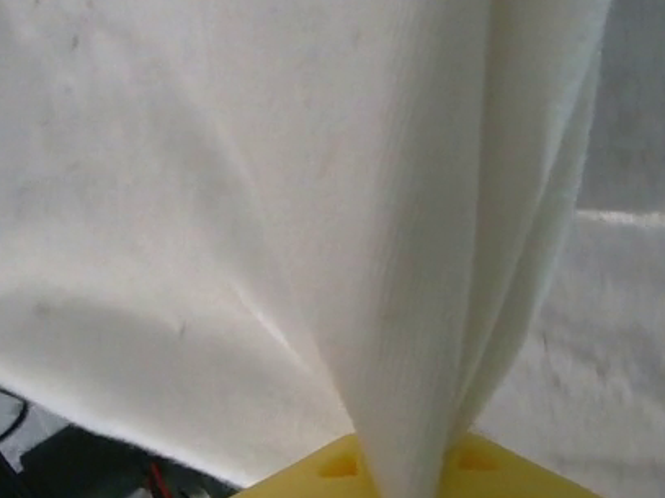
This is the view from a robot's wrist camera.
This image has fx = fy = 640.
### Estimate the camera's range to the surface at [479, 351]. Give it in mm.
81mm.

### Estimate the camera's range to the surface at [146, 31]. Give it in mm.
184mm.

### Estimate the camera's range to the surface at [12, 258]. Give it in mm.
198mm.

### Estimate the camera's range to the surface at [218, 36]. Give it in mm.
155mm.

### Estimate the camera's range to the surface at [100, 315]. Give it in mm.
180mm.

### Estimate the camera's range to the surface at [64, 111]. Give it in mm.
210mm.

